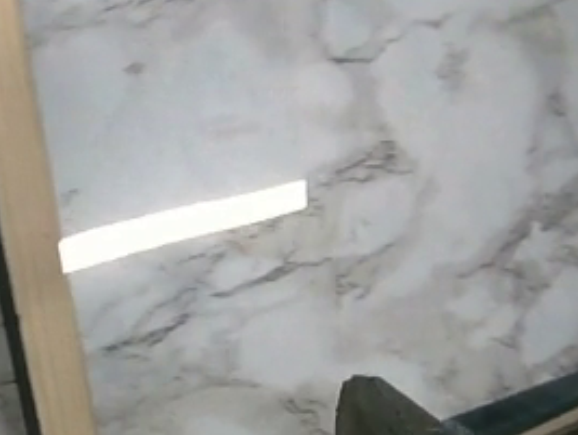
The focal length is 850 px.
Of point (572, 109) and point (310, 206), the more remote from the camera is point (572, 109).
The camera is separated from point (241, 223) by 27.8cm.
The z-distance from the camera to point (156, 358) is 26.7cm.
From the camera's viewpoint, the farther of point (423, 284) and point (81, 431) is point (423, 284).
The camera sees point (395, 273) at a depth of 32.1cm.
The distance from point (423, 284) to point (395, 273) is 1.6cm.
